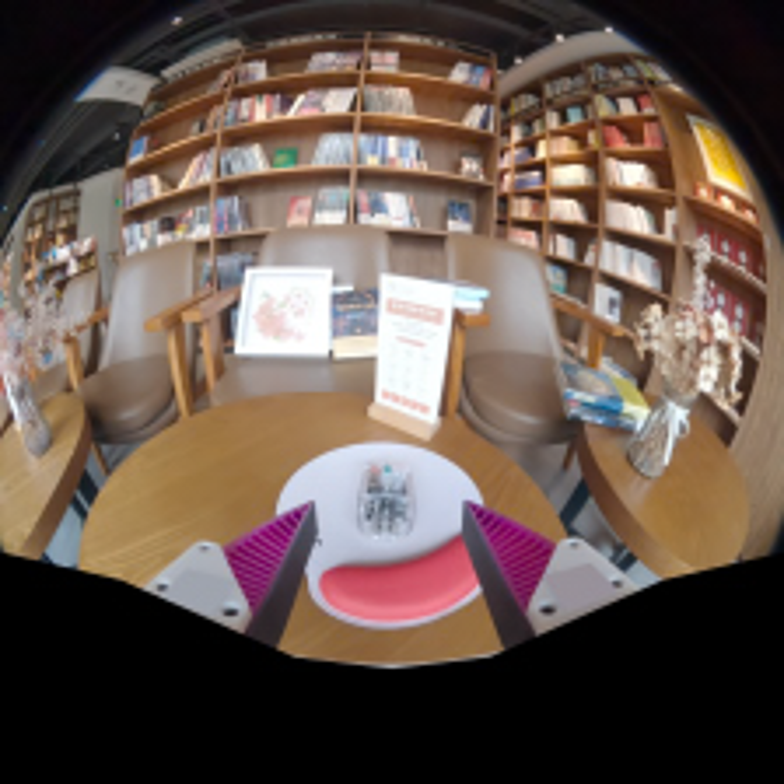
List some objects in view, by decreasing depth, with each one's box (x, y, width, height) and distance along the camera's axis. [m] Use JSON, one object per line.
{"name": "book", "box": [546, 262, 21, 32], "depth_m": 2.606}
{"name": "book", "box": [595, 284, 28, 38], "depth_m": 1.881}
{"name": "book", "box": [448, 200, 24, 34], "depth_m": 1.760}
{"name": "book", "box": [287, 196, 25, 32], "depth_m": 1.685}
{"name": "book", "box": [273, 147, 25, 21], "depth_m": 1.443}
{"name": "brown leather chair", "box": [182, 224, 206, 182], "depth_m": 0.954}
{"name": "book", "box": [332, 287, 46, 73], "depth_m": 0.924}
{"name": "white picture frame", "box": [234, 266, 98, 91], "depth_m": 0.896}
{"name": "brown leather chair", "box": [444, 234, 179, 221], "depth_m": 0.789}
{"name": "book", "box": [556, 360, 95, 60], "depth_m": 0.535}
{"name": "white menu sign", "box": [374, 273, 81, 151], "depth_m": 0.390}
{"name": "white plate", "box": [276, 441, 207, 189], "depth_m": 0.355}
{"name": "red curved object", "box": [318, 536, 162, 87], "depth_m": 0.231}

